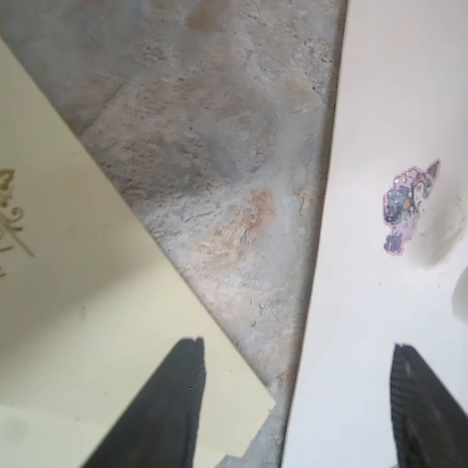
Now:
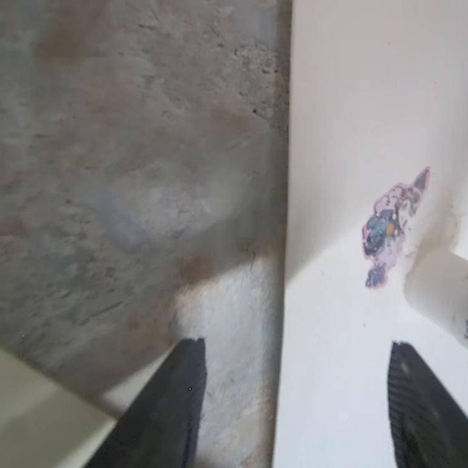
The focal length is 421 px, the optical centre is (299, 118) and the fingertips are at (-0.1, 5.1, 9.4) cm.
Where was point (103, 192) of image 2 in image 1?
[212, 126]
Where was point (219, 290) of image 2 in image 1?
[277, 221]
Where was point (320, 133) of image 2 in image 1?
[357, 113]
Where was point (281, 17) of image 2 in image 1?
[338, 23]
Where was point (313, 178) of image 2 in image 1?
[350, 149]
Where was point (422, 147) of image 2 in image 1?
[435, 142]
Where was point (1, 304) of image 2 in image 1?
[142, 192]
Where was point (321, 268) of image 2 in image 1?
[349, 222]
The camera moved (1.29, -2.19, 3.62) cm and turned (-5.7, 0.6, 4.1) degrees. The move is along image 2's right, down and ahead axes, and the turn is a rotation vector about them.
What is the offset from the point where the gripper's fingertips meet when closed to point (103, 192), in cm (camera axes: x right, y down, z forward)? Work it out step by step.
In image 1: (212, 126)
Lens distortion: small
With the camera's turn undone = (212, 126) rotated by (5.7, -0.6, -4.1) degrees = (206, 90)
Disparity in x = 206 - 103 = 103 px
Pixels from centre = 206 - 299 = -93 px
Depth = (focal length * move right - pixels from centre * move ahead) / disparity = (421 * 1.29 - (-93) * 3.62) / 103 = (543.09 - (-336.66)) / 103 = 879.75 / 103 = 8.5 cm
Right of the camera = (x - centre x) * depth / focal length = (103 - 299) * 8.5 / 421 = -4.0 cm
Down from the camera = (y - centre y) * depth / focal length = (192 - 118) * 8.5 / 421 = 1.5 cm
Offset = (right, down, depth) - fingertips = (-4.0, 1.5, 8.5) - (-0.1, 5.1, 9.4) = (-3.9, -3.6, -0.9) cm
If I closed now, would that point be between the fingertips? no
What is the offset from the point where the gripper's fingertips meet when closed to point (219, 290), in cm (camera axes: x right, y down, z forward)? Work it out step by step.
In image 1: (277, 221)
Lens distortion: small
With the camera's turn undone = (277, 221) rotated by (5.7, -0.6, -4.1) degrees = (279, 179)
Disparity in y = 179 - 290 = -111 px
Pixels from centre = 179 - 118 = 61 px
Depth = (focal length * move down - pixels from centre * move ahead) / disparity = (421 * (-2.19) - 61 * 3.62) / (-111) = (-921.99 - 220.82) / (-111) = -1142.81 / (-111) = 10.3 cm
Right of the camera: about -1.9 cm
Down from the camera: about 3.9 cm
Offset = (right, down, depth) - fingertips = (-1.9, 3.9, 10.3) - (-0.1, 5.1, 9.4) = (-1.8, -1.2, 0.9) cm
If I closed now, would that point be between the fingertips? maybe
